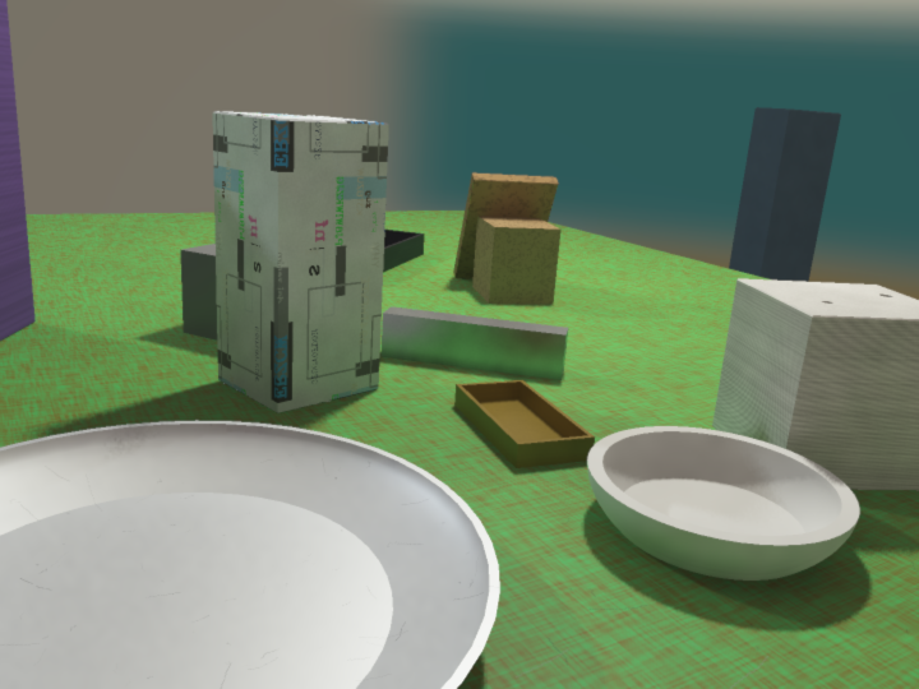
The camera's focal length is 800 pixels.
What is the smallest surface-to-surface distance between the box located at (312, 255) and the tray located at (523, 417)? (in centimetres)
3.8 centimeters
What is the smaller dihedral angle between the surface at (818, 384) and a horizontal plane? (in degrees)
90°
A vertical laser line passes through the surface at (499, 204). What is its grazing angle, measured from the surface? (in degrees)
27°
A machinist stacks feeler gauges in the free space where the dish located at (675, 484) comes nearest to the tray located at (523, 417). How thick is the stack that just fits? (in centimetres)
1.5 centimeters
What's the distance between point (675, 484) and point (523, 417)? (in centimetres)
7.7 centimeters
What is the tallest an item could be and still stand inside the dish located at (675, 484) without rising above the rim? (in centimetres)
1.5 centimeters
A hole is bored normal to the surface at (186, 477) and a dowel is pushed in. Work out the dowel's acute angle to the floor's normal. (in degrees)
24°
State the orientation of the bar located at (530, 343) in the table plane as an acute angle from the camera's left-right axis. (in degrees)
12°
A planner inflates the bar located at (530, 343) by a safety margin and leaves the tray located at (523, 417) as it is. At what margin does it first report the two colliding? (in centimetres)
3.6 centimeters
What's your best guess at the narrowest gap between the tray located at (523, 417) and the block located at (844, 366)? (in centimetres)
6.5 centimeters
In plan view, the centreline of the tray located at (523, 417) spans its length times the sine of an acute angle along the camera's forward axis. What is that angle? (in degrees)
69°
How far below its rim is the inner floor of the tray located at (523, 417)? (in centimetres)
0.8 centimeters
